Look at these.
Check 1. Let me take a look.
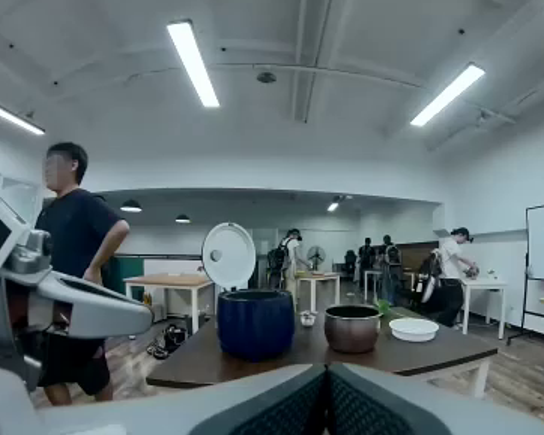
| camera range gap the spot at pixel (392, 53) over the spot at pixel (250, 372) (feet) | 5.1 |
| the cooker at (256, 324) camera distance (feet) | 2.2 |
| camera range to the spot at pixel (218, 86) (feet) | 10.9 |
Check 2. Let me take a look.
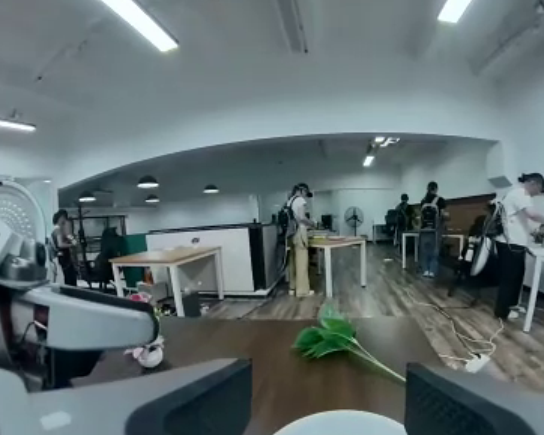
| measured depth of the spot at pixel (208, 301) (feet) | 9.8 |
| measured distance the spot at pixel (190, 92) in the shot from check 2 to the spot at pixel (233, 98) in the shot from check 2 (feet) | 2.4 |
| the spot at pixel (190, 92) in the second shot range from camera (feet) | 10.5 |
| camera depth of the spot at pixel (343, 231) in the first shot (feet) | 19.2 |
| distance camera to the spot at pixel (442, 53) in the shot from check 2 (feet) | 7.0 |
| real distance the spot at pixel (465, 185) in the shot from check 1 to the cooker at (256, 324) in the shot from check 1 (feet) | 13.2 |
